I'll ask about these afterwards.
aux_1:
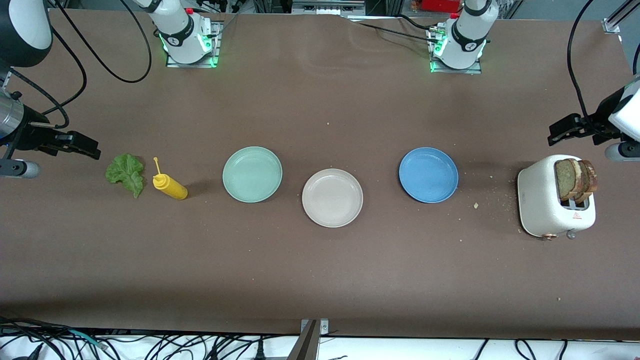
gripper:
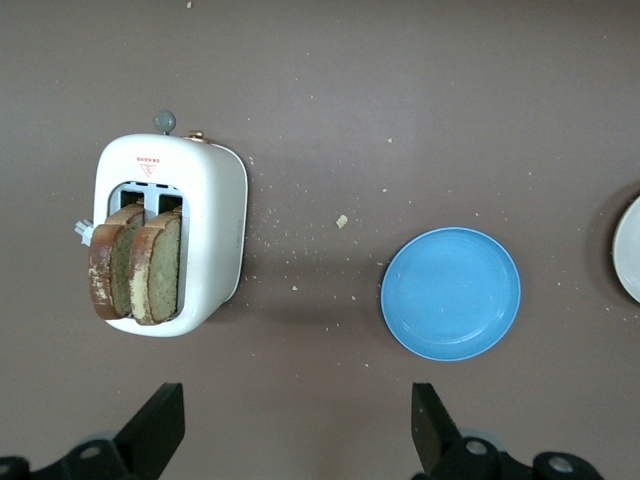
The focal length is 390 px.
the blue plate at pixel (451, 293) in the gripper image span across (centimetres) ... 19.9
